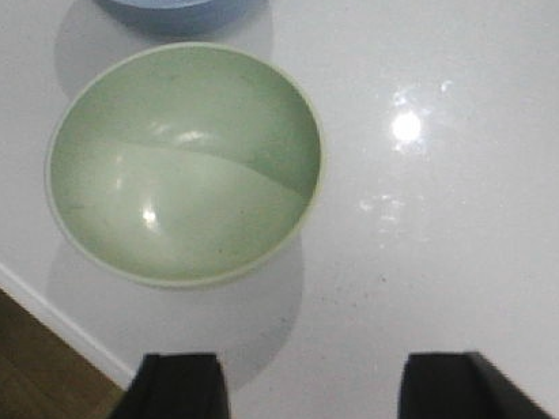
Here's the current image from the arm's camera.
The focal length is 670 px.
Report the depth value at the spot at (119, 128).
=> 0.357 m
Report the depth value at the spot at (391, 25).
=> 0.428 m
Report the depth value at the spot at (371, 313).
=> 0.349 m
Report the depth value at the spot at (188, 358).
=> 0.107 m
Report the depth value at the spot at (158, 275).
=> 0.332 m
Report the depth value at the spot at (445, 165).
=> 0.384 m
